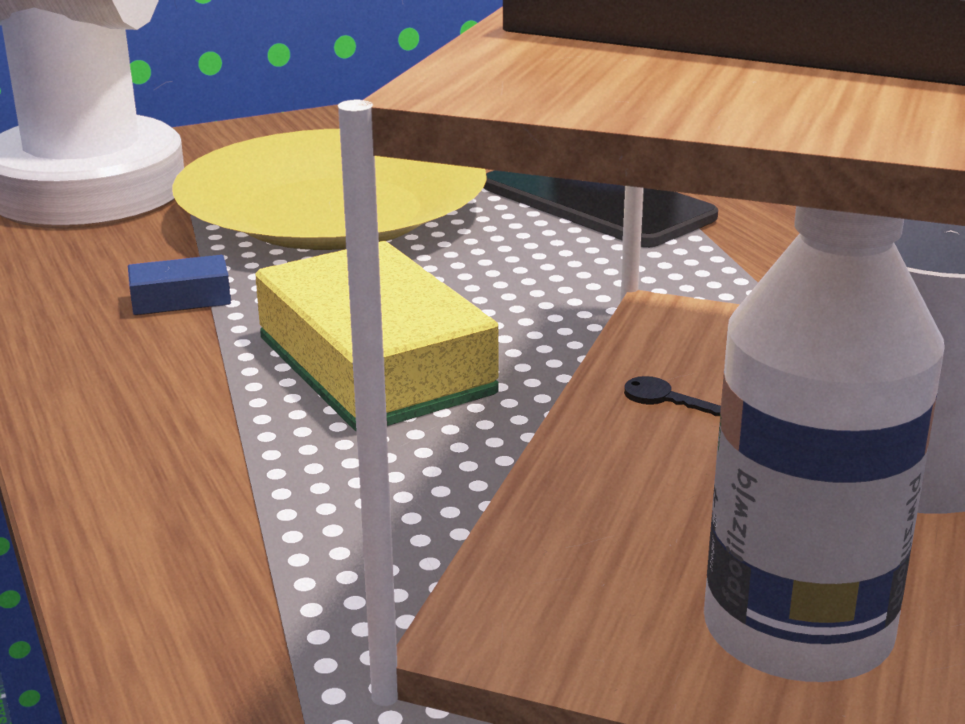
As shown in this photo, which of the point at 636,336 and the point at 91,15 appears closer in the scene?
the point at 636,336

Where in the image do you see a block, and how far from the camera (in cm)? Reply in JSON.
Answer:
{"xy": [178, 285], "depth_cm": 69.8}

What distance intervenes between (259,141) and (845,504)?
1.846 feet

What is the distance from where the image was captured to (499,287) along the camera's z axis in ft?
2.386

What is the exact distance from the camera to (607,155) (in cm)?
33.7

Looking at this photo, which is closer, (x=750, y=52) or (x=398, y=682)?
(x=750, y=52)

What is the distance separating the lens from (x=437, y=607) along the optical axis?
46.6 centimetres

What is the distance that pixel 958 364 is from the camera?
1.591 ft

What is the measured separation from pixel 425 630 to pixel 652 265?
1.138 feet

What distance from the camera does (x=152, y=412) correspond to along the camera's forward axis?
2.017ft

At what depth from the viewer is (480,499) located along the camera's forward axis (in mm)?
548

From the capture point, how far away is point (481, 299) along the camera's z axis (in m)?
0.714

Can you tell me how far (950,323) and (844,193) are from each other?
0.178m

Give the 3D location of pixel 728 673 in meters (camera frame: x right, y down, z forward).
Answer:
(0.078, 0.098, 0.435)

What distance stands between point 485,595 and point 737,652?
0.287 feet

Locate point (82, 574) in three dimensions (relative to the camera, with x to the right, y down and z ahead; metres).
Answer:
(-0.147, 0.078, 0.508)

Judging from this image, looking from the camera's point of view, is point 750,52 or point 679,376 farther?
point 679,376

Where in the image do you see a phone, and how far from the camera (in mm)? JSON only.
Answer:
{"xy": [605, 205], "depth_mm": 809}

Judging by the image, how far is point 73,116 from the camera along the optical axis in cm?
79.9
